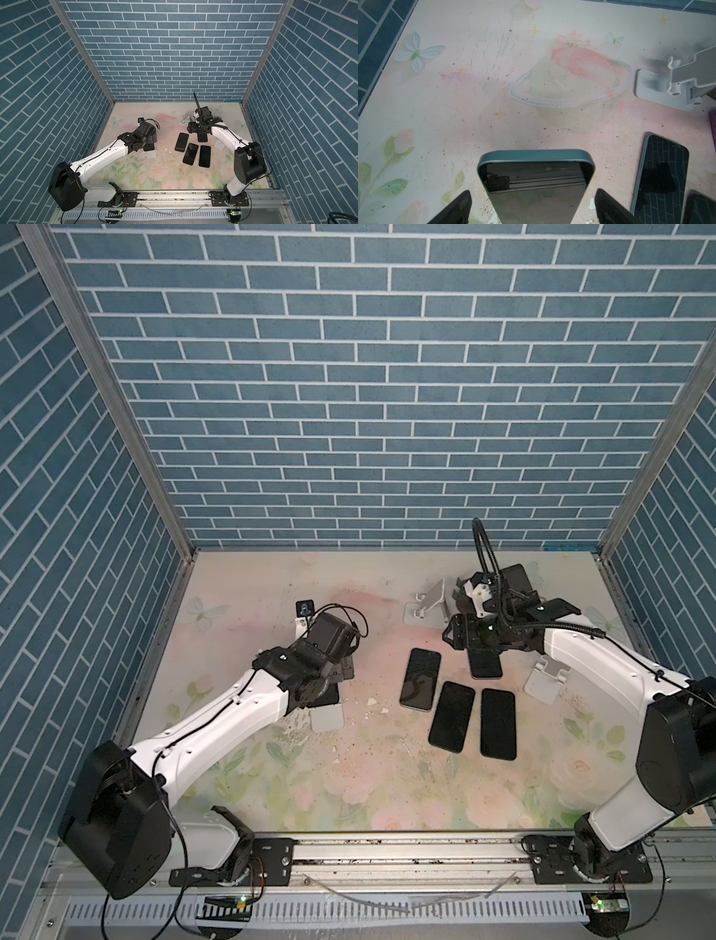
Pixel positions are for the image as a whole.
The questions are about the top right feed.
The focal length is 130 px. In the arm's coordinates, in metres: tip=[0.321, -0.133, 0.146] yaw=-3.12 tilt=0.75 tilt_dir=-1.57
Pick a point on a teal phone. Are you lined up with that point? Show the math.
Teal phone: at (536, 180)
Spot straight below the gripper: (530, 195)
Offset right in the image ≈ 0.003 m
Offset up in the image ≈ 0.012 m
Image right, in the arm's axes = (cos(yaw), sin(yaw)) = (cos(-3.12), sin(-3.12)) = (-1.000, -0.022)
Image up, in the arm's axes = (-sin(yaw), cos(yaw)) = (0.022, -1.000)
Move = offset right · image right + offset up · image up = 0.003 · (-1.000, -0.022) + 0.012 · (0.022, -1.000) = (-0.003, -0.012) m
New position = tip + move = (0.321, -0.133) + (-0.003, -0.012) = (0.318, -0.145) m
Distance to move = √((-0.003)² + (-0.012)²) = 0.012 m
Lined up (within 0.02 m)? 0.012 < 0.02, so yes
